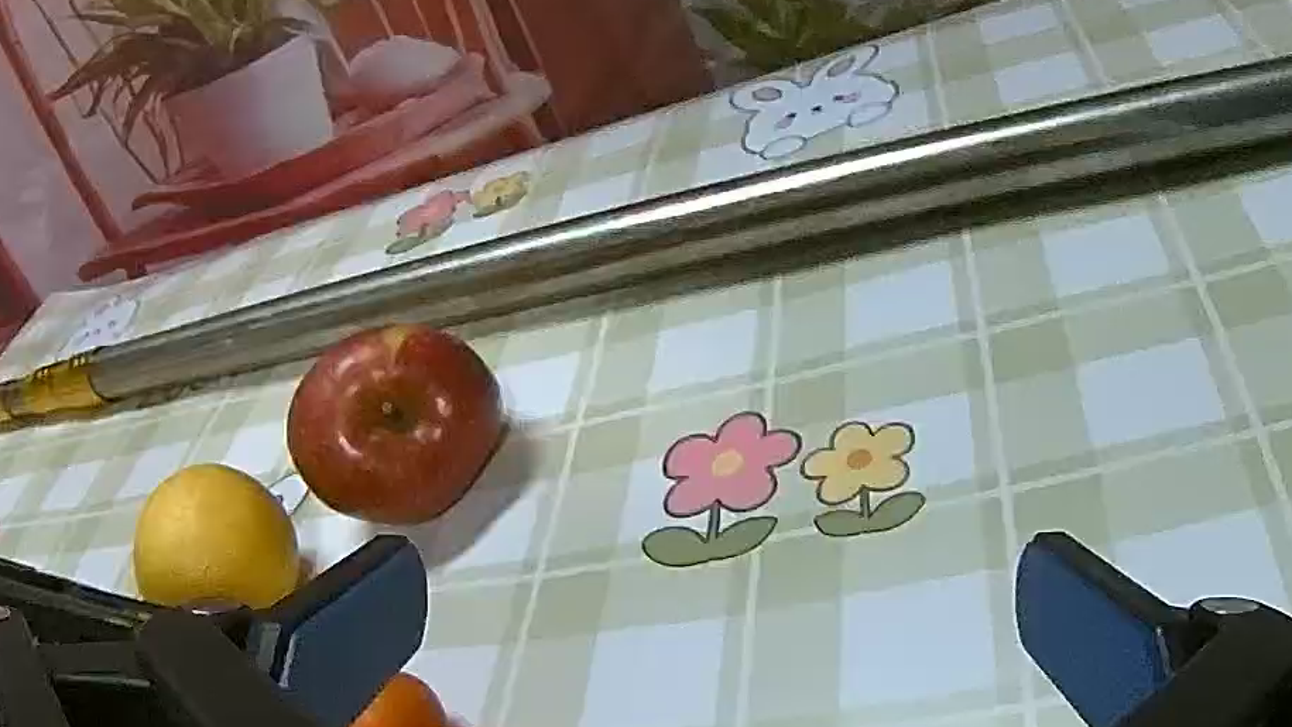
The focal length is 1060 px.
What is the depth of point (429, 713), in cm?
23.6
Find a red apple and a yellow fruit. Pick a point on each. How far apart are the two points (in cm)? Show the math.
Red apple: pixel (396, 418), depth ≈ 30.4 cm
Yellow fruit: pixel (215, 532), depth ≈ 28.3 cm
Offset across the image ≈ 6.3 cm
Depth offset = 30.4 - 28.3 = 2.1 cm
Distance = √(offset across the image² + depth offset²) = √(6.3² + 2.1²) = 6.6 cm
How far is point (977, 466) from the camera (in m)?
0.264
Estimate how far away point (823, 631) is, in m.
0.241
